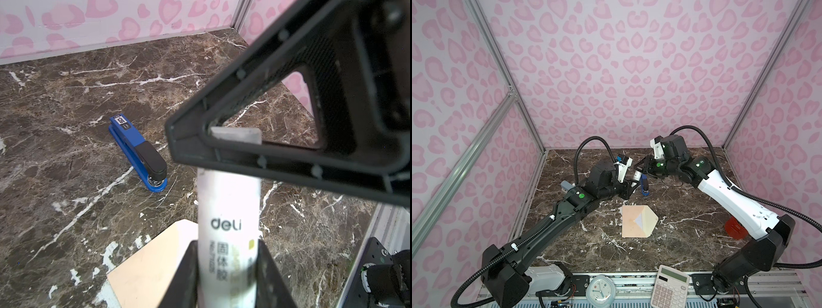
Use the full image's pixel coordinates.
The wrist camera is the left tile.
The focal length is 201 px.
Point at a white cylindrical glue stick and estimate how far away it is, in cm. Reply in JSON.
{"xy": [227, 206], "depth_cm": 7.1}
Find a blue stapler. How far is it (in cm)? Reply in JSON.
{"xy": [138, 151], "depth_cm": 33.0}
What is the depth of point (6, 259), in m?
0.255
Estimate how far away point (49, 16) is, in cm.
39.9
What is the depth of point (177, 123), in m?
0.067
